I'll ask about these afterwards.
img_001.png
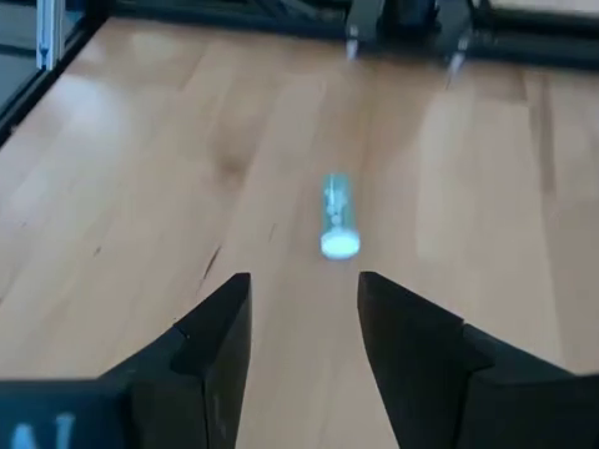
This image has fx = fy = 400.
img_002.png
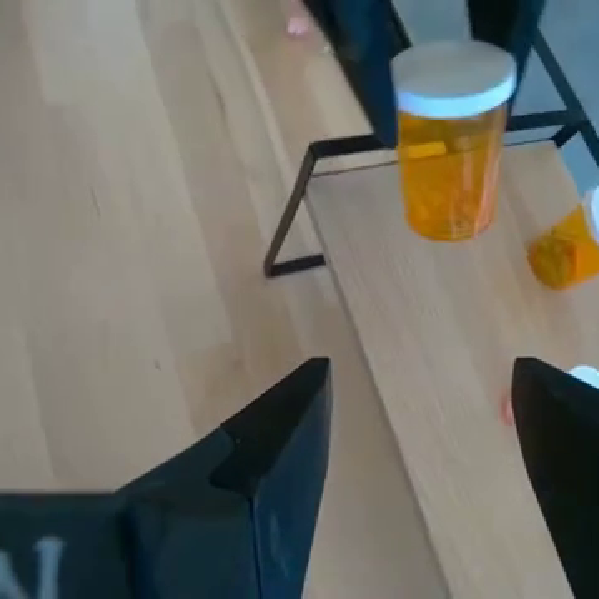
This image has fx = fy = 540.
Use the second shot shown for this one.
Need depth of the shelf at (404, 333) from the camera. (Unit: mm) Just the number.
304

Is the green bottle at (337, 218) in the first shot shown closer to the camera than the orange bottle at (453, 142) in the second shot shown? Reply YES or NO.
NO.

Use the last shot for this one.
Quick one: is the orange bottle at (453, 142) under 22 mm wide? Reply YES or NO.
NO.

